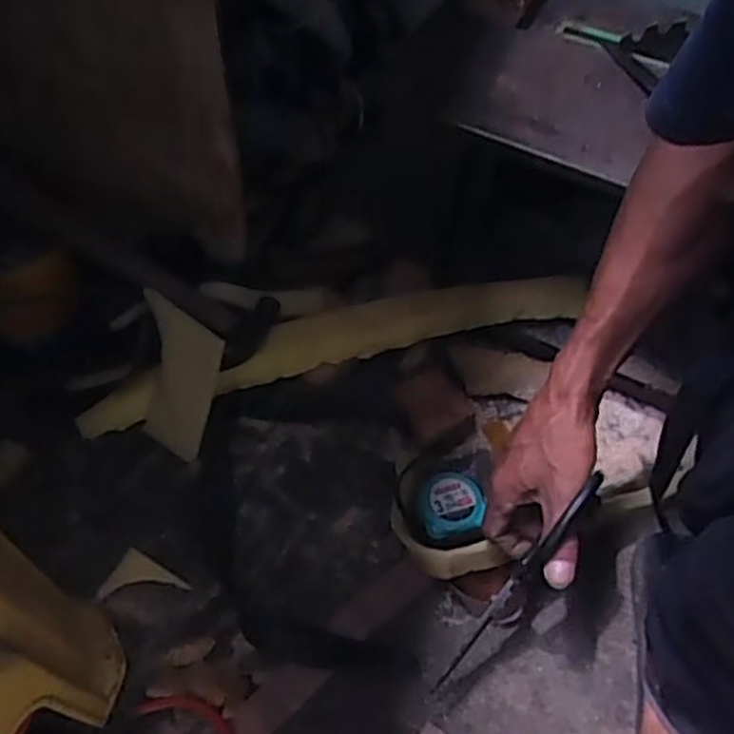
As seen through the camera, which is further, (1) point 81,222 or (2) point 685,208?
(1) point 81,222

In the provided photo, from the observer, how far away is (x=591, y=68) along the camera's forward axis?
67.0cm

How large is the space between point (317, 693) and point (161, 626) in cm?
13.3

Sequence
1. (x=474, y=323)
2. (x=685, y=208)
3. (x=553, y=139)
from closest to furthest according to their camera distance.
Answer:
(x=685, y=208)
(x=553, y=139)
(x=474, y=323)

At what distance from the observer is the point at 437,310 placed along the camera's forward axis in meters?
0.740

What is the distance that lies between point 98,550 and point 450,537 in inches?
11.41

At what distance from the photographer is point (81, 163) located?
26.61 inches

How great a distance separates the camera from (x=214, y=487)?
0.658 meters

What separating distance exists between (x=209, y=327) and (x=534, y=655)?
0.384 m

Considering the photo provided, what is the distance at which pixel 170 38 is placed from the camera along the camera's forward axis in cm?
57.9

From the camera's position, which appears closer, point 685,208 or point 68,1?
point 685,208

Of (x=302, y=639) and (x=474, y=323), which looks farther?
(x=474, y=323)

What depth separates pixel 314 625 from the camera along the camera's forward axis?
0.589m

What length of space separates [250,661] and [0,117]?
1.656 ft

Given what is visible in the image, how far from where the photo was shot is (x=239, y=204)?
2.252 feet

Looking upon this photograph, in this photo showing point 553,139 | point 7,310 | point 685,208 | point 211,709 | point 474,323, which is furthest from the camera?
point 474,323

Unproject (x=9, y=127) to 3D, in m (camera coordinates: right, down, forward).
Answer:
(-0.314, -0.210, 0.657)

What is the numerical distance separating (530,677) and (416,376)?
28.3 cm

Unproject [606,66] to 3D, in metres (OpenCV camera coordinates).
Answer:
(0.216, -0.271, 0.674)

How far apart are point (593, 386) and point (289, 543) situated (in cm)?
28.3

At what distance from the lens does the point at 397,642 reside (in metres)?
0.585

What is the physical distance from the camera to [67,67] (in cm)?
61.9

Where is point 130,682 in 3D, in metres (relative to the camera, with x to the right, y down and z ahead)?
(-0.175, 0.234, 0.555)
